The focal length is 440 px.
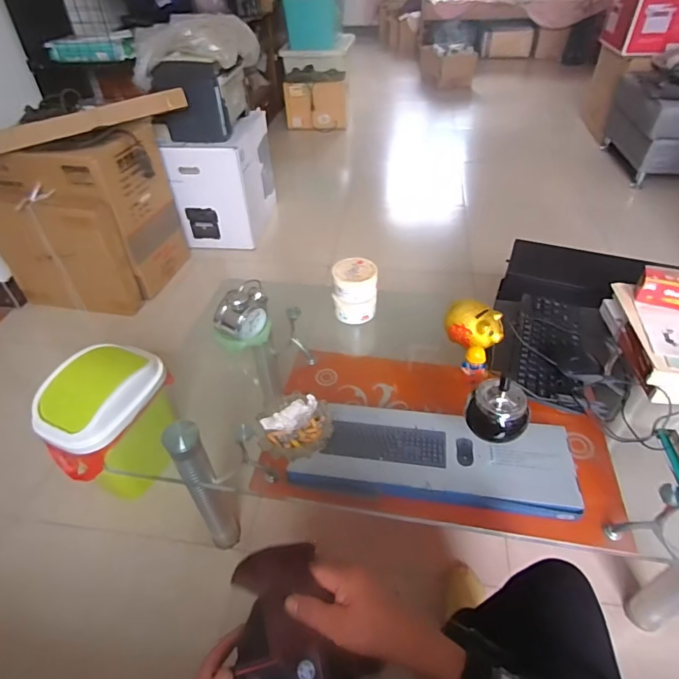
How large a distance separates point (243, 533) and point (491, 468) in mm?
691

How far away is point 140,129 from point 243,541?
62.59 inches

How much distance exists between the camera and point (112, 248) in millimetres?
1720

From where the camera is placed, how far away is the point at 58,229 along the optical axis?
1.662 meters

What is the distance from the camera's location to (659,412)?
2.707 ft

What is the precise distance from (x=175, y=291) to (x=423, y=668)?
1.946m

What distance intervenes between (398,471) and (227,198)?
160.7cm

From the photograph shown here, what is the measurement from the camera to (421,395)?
1.064 m

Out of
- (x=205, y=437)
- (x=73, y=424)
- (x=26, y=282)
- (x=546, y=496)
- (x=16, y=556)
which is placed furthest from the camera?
(x=26, y=282)

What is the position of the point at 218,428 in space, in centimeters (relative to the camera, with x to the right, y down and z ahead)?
(-41.9, 31.0, 152.4)

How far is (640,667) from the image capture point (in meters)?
0.976

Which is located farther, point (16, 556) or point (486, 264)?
point (486, 264)

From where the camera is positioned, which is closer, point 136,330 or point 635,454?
point 635,454

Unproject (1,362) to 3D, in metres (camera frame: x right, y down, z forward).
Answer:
(-1.504, 0.101, 1.955)

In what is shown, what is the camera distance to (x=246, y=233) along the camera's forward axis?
2.116m

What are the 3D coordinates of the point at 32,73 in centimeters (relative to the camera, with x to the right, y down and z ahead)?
(-136.6, -118.2, 195.5)

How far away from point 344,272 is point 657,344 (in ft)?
2.047

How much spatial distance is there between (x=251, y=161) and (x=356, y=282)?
1.420 meters

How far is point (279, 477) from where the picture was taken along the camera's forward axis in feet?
3.022

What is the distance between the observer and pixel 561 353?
0.835 m

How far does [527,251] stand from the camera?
1233 millimetres

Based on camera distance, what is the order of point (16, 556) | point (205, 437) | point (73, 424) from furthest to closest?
point (205, 437) → point (16, 556) → point (73, 424)

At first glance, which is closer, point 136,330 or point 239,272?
point 136,330
